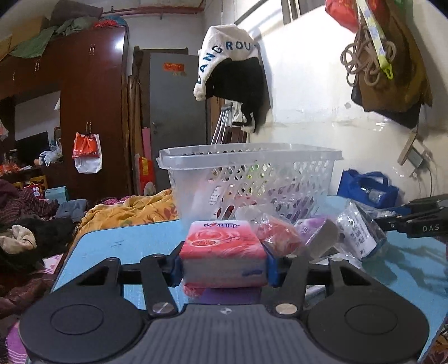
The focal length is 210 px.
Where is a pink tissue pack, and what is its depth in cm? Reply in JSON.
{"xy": [221, 249], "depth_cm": 12.0}
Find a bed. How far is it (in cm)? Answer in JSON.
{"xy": [126, 213], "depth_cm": 104.8}
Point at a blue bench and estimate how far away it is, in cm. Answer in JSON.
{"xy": [112, 241], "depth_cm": 30.3}
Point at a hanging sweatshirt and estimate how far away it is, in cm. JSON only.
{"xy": [226, 53], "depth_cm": 115.4}
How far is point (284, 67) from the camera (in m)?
1.076
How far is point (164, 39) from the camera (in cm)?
226.0
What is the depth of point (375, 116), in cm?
62.3
